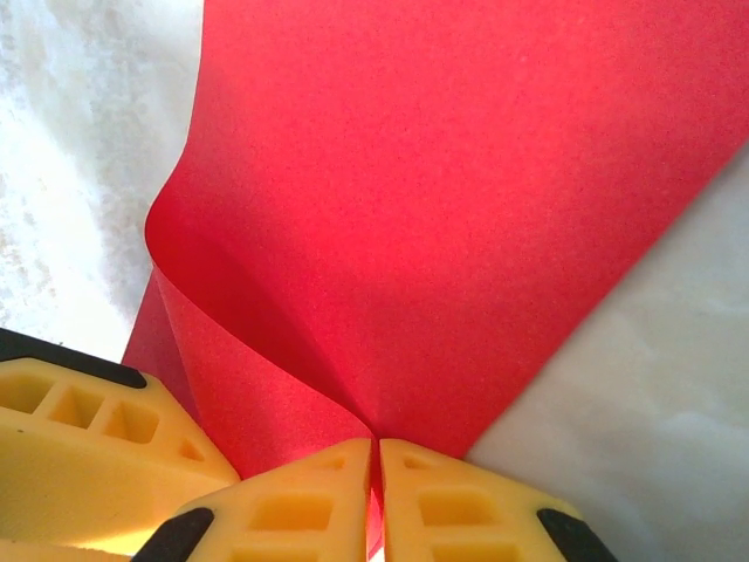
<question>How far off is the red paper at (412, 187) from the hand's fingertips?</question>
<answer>Close to 0.056 metres.</answer>
